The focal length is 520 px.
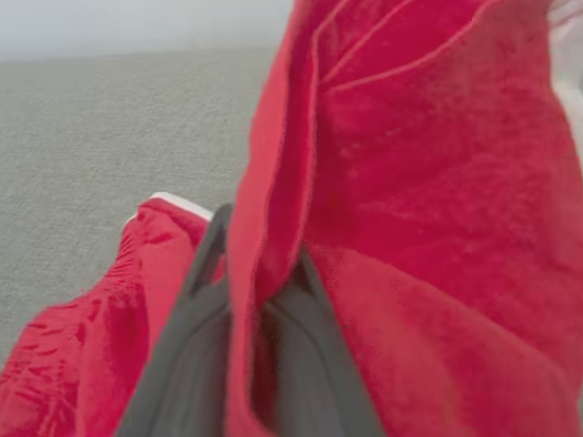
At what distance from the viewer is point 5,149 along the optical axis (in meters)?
0.34

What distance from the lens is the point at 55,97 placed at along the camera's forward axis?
38.5cm

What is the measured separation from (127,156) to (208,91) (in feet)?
0.25

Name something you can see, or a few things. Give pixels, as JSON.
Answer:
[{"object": "red cloth", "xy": [437, 187]}]

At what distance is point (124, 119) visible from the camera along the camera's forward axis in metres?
0.34

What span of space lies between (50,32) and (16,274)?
434mm

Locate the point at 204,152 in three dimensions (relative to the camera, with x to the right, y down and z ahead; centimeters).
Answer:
(-4.9, -3.8, 29.1)

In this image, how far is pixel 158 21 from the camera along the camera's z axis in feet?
1.76

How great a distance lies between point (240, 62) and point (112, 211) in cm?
15.7

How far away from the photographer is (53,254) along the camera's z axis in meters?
0.26

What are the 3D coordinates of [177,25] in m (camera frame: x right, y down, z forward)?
(-0.120, -0.205, 0.536)

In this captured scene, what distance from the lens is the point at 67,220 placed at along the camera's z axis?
27.6 centimetres

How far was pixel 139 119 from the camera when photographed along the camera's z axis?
0.33 meters

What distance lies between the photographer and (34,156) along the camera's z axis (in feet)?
1.07
